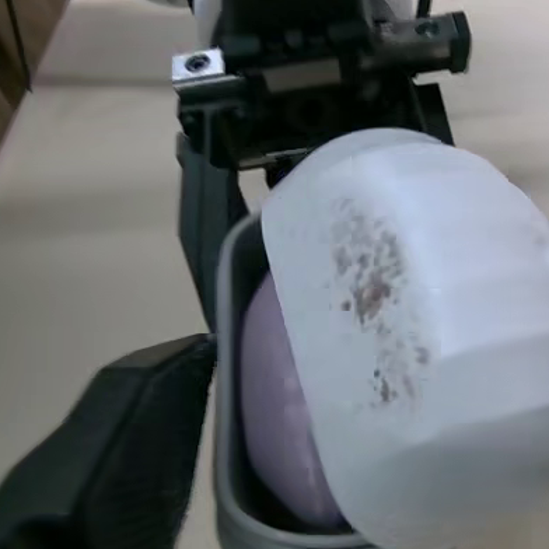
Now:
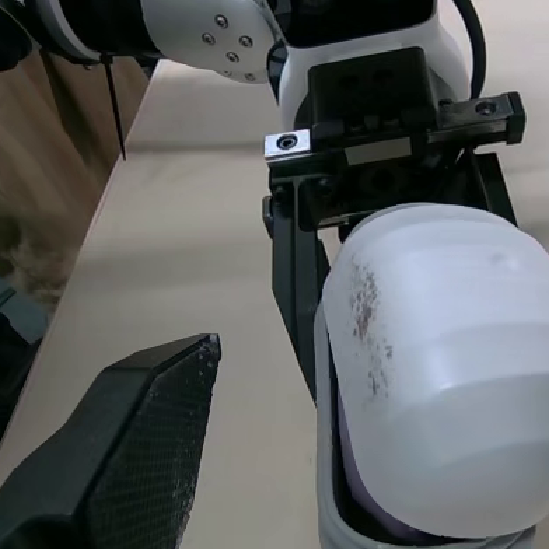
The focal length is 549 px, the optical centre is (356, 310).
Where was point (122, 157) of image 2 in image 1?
[28, 89]
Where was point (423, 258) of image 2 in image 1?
moved
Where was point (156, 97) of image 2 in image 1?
[74, 24]
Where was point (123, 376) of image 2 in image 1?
on the gripper
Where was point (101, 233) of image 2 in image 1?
[2, 175]
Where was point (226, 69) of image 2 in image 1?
out of view
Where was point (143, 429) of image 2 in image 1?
on the gripper
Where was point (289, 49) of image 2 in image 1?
out of view
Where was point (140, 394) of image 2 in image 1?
on the gripper
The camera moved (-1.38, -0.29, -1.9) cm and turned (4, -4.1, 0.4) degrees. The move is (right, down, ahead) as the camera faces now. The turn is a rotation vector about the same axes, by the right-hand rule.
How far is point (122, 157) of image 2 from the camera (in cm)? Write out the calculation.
In image 1: (28, 89)
Lens distortion: too large to triangulate
Depth by eye ≈ 34.7 cm
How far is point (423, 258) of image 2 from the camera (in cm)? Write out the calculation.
In image 1: it moved, so can't triangulate
Depth by eye ≈ 10.0 cm
